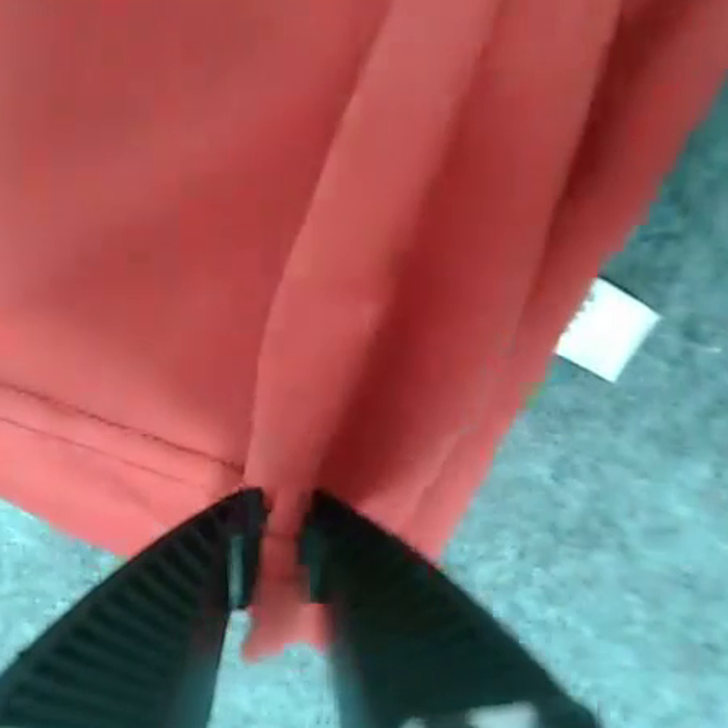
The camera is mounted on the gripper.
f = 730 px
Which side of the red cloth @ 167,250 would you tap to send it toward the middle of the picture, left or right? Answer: left
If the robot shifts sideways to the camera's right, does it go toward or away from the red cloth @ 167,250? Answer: away from
